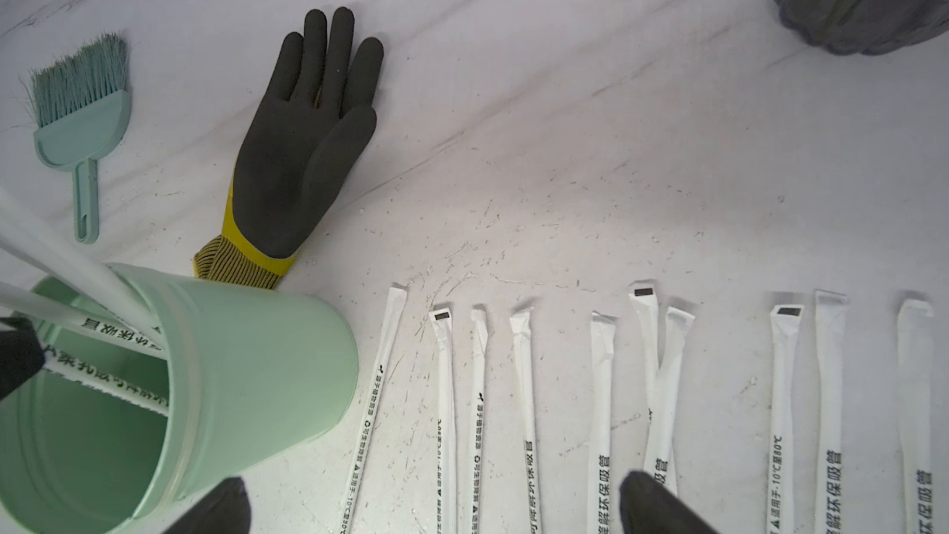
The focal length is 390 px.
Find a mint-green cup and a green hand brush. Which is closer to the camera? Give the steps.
Mint-green cup: at (89, 461), depth ≈ 19.4 cm
Green hand brush: at (81, 98), depth ≈ 40.1 cm
Compare the depths: 19.4 < 40.1
Closer: mint-green cup
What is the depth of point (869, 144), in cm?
23.1
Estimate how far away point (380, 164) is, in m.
0.312
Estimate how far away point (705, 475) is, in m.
0.230
